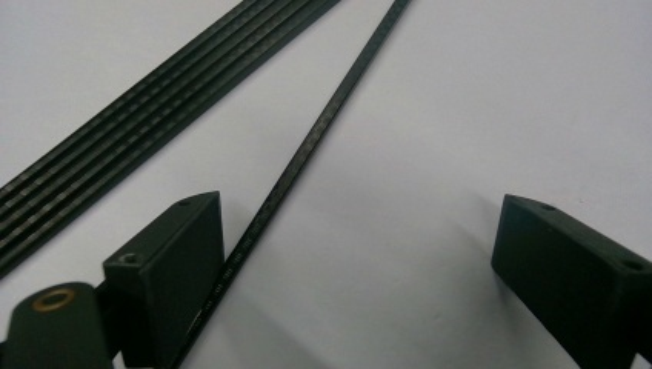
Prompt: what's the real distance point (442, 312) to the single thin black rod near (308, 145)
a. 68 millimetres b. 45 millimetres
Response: a. 68 millimetres

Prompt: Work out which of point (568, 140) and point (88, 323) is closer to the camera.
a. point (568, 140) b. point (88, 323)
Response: b. point (88, 323)

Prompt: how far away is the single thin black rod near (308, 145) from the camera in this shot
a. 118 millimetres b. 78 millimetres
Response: a. 118 millimetres

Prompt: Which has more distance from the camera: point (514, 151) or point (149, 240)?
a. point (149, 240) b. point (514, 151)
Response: b. point (514, 151)

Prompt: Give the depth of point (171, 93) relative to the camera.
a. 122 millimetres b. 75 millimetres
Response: a. 122 millimetres

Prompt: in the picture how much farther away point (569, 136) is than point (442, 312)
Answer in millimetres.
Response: 25 millimetres

